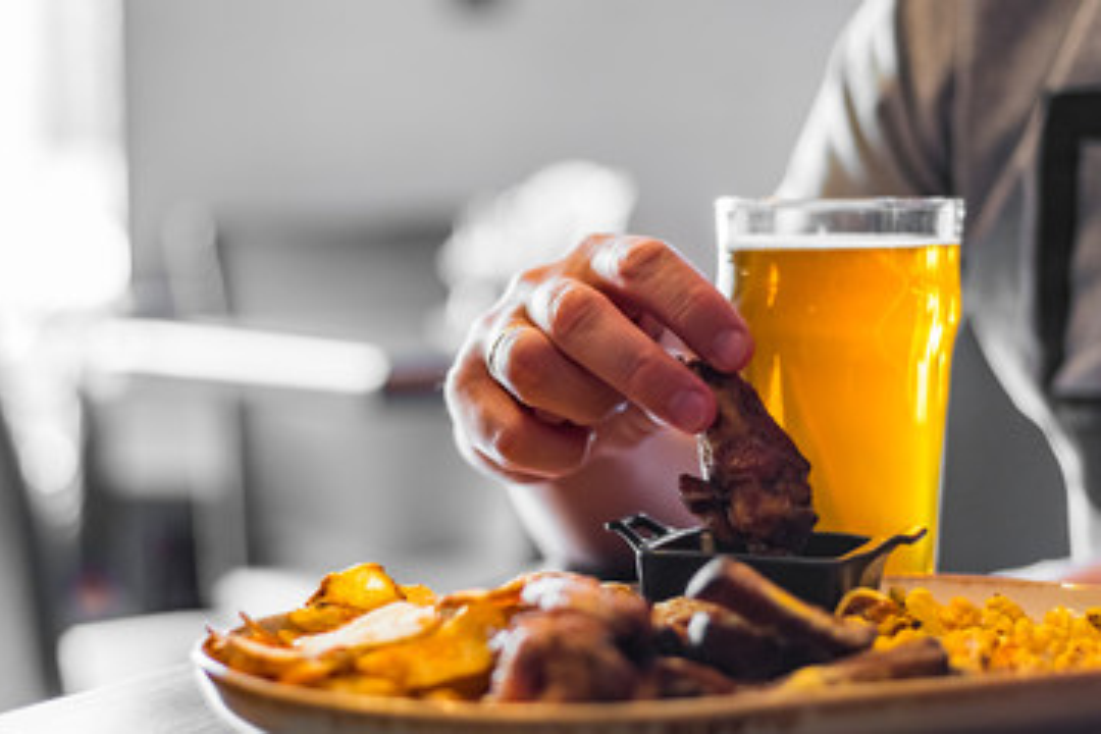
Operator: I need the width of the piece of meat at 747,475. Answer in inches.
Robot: 1.6
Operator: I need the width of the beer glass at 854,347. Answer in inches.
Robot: 3.3
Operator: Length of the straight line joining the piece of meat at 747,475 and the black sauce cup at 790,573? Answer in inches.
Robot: 2.0
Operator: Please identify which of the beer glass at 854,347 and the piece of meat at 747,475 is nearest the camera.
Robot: piece of meat
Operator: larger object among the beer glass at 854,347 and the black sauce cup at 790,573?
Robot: beer glass
